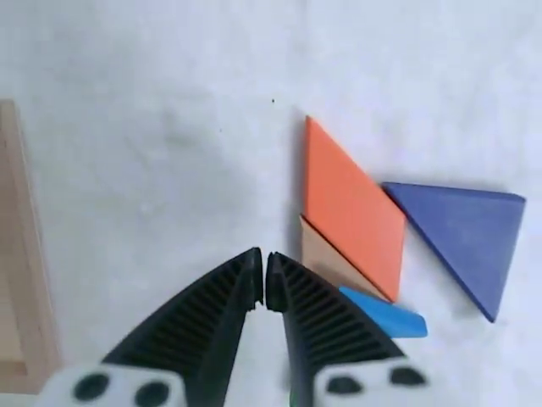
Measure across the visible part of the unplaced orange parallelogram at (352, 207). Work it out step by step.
True size ≈ 2.5 cm
Opposite edges: (323, 236), (376, 184)
Size in the image = sqrt((376 - 323)^2 + (236 - 184)^2) = 74 px
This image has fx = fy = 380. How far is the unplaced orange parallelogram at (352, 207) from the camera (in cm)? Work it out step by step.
Depth = focal length * true size / size in the image = 380 * 2.5 / 74 = 12.8 cm
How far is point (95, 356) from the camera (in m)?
0.162
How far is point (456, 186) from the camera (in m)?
0.134
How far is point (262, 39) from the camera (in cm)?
12.3
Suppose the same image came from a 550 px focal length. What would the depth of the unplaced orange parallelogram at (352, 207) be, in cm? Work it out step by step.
Depth = focal length * true size / size in the image = 550 * 2.5 / 74 = 18.6 cm
